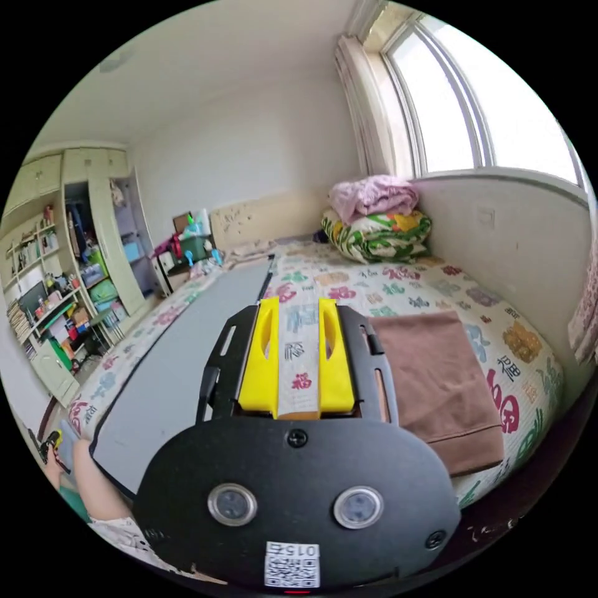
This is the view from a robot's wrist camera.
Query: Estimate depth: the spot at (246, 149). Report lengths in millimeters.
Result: About 1949 mm
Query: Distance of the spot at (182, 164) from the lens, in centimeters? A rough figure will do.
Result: About 197 cm
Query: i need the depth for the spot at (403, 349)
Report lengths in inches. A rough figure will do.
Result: About 16 in
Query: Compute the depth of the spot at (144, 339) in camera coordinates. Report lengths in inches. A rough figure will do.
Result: About 32 in
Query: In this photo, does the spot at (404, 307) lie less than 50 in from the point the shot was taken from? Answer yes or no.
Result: Yes
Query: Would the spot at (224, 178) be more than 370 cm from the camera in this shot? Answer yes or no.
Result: No
